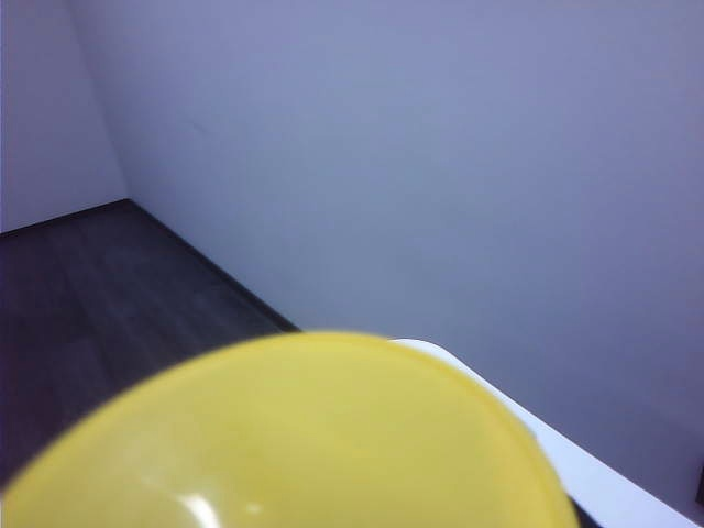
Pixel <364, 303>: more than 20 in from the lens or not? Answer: Yes
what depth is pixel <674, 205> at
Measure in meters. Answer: About 0.531 m
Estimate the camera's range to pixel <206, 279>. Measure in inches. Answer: About 83.8 in
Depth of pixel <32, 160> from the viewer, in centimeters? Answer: About 257.3 cm
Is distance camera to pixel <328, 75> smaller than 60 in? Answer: Yes
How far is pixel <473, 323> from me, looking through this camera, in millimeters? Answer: About 876 mm
